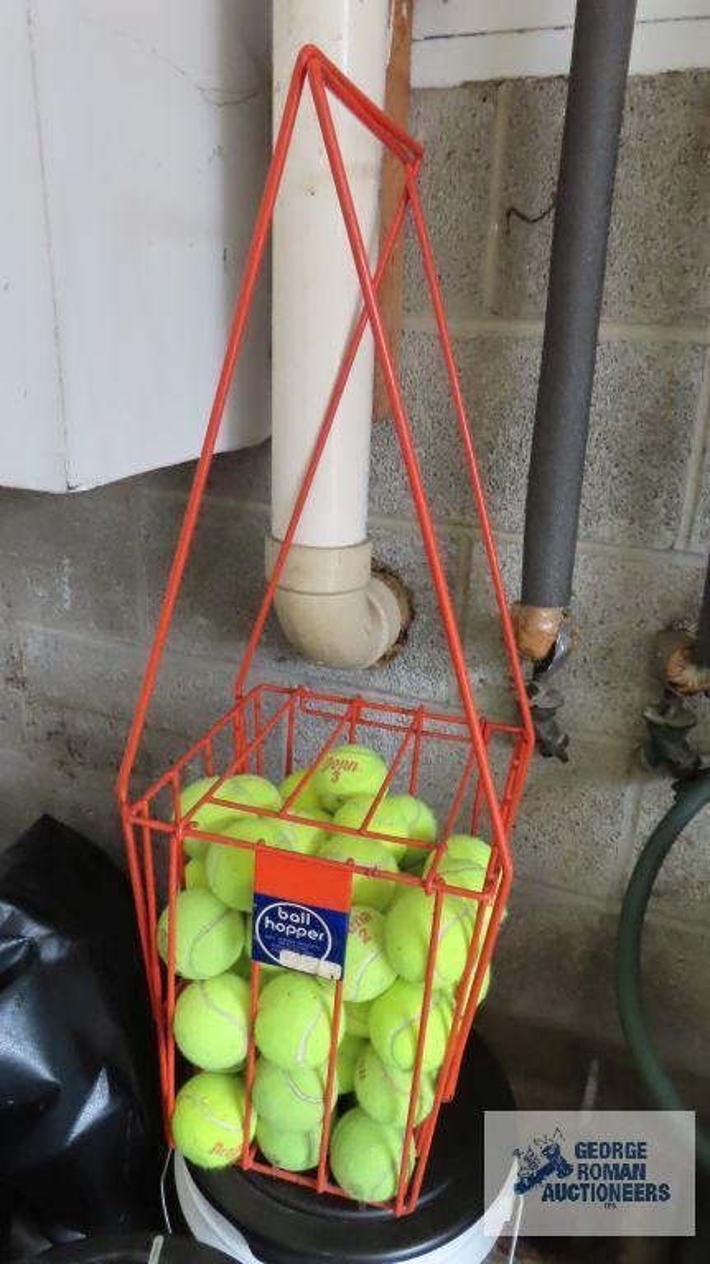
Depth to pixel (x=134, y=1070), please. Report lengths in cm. Maybe 92.9 cm.
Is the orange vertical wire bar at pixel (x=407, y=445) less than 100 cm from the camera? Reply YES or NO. YES
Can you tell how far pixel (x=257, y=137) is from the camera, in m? Its depth is about 0.876 m.
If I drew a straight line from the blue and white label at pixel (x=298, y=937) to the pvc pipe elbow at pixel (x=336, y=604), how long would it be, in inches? Around 11.0 in.
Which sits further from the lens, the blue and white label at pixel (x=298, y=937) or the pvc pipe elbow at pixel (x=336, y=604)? the pvc pipe elbow
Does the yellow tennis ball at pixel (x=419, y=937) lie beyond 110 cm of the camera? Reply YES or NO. NO
